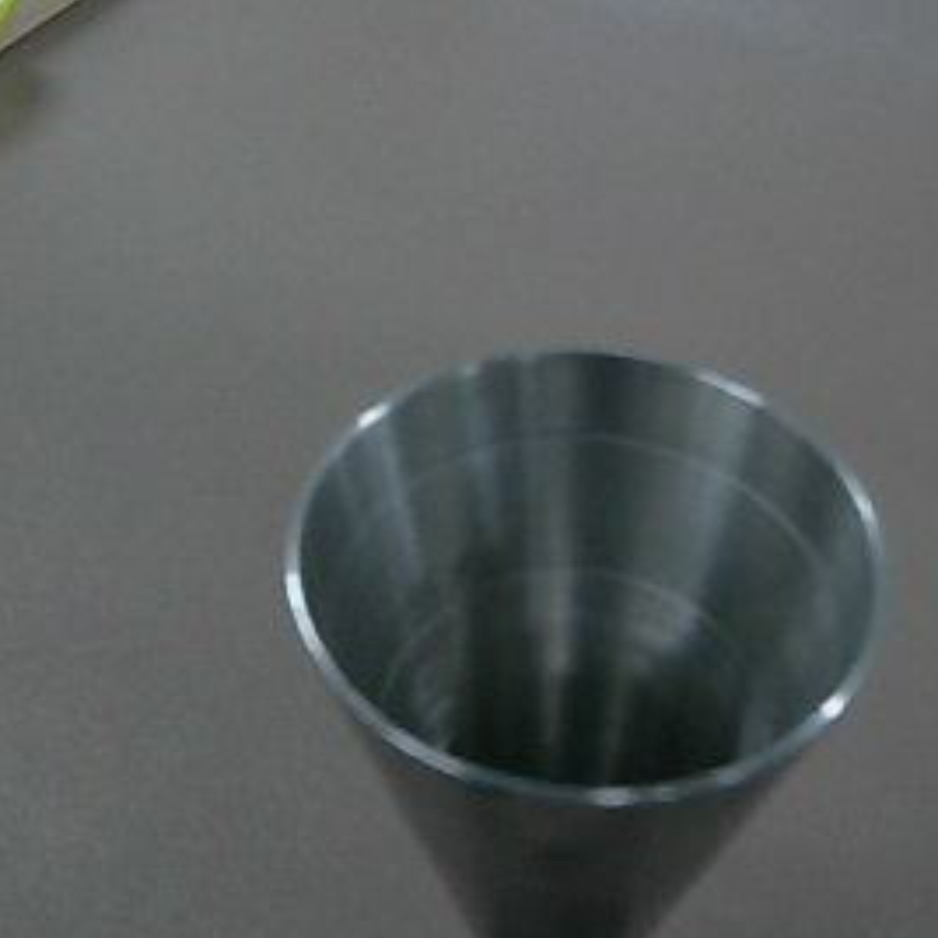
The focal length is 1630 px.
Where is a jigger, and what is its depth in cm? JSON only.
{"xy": [586, 575], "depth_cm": 15.3}
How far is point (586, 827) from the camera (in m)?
0.117
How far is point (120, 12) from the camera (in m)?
0.417
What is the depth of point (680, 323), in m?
0.334
